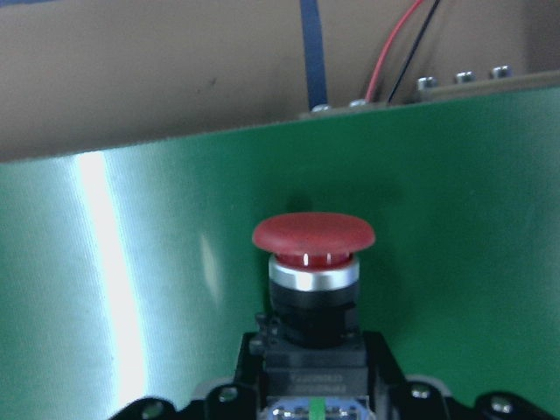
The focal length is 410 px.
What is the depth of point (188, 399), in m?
0.17
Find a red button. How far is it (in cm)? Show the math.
Position in the image: (316, 241)
Edge pixels: (253, 240), (374, 240)
Span in pixels = 374 − 253 = 121 px
Physical span ≈ 4.3 cm
Depth = focal length × physical span / span in pixels = 410 × 4.3 / 121 = 14.6 cm
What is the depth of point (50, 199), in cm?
16.4
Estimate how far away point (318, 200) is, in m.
0.16
